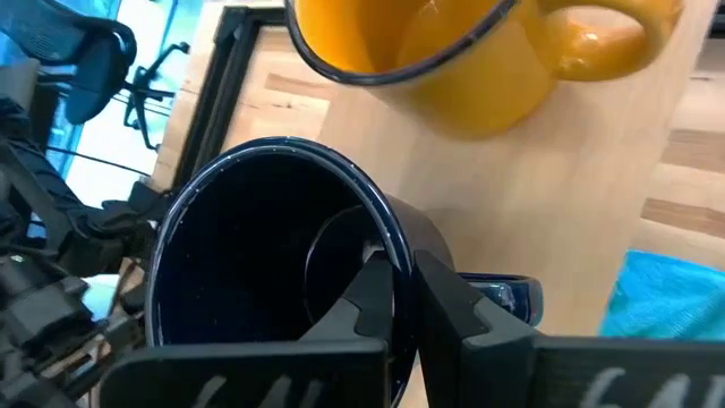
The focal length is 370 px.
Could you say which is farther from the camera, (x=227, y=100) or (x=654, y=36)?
(x=227, y=100)

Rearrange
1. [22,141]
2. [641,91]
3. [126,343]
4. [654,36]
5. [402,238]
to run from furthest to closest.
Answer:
1. [22,141]
2. [126,343]
3. [641,91]
4. [654,36]
5. [402,238]

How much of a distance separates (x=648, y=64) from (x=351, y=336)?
0.503ft

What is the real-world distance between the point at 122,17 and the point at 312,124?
308.1 cm

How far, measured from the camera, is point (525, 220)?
0.617ft

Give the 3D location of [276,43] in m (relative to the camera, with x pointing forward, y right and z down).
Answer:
(0.542, -0.136, -0.238)

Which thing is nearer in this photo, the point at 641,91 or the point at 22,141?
the point at 641,91

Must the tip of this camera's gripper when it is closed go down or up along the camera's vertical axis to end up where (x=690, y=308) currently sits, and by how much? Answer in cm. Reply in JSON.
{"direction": "down", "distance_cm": 5.0}

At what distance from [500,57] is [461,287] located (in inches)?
3.67

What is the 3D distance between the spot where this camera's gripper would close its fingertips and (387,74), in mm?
65

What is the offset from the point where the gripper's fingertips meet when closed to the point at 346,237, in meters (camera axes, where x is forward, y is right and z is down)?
(0.052, -0.020, -0.004)

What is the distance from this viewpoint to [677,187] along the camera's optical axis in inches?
10.53

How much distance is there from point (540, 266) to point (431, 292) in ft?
0.415

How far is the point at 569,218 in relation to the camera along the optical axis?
6.99 inches

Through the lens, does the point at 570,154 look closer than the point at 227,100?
Yes

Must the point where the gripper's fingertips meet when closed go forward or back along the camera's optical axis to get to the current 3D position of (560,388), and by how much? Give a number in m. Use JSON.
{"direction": "back", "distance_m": 0.073}

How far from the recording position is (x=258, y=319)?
0.148 meters

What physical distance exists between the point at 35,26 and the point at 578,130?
284.8 cm

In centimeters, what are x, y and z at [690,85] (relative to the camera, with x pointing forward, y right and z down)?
(27.5, 24.2, -9.0)

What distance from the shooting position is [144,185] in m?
0.646

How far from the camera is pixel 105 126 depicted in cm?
261.0

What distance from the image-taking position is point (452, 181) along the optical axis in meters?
0.211

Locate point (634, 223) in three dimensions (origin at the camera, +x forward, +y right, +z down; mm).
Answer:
(163, 119, 9)

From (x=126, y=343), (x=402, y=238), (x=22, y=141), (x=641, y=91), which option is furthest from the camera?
(x=22, y=141)

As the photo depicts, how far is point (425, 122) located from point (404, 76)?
0.227ft

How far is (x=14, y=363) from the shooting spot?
0.322 metres

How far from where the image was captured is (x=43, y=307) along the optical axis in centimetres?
34.4
